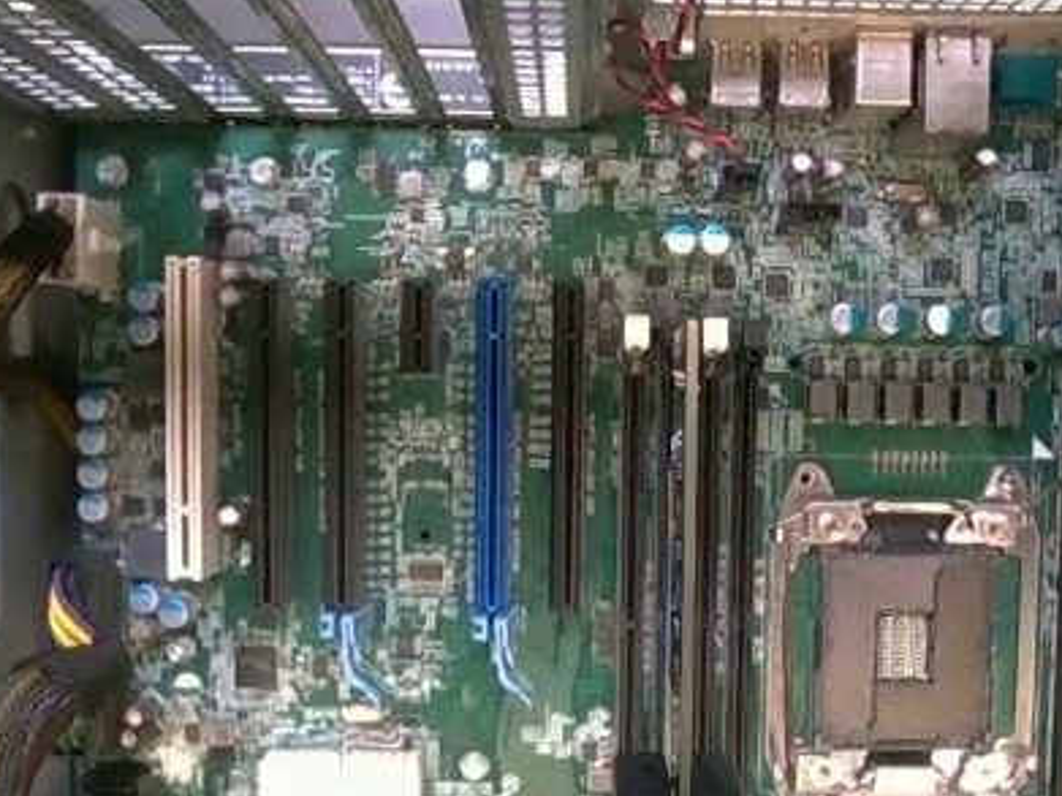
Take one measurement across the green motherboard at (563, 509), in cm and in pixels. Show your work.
Physical span ≈ 26.8 cm
Endpoints: (85, 523), (1057, 496)
Span in pixels = √((1057 − 85)² + (523 − 496)²) = 972 px
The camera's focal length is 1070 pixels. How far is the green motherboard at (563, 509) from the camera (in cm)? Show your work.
Distance = focal length × physical span ÷ span in pixels = 1070 × 26.8 ÷ 972 = 29.5 cm
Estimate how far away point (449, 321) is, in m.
0.295
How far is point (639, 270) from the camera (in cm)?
29.5
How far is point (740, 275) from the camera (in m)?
0.295
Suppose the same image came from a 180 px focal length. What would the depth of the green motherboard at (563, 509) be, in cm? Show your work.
Distance = focal length × physical span ÷ span in pixels = 180 × 26.8 ÷ 972 = 5.0 cm
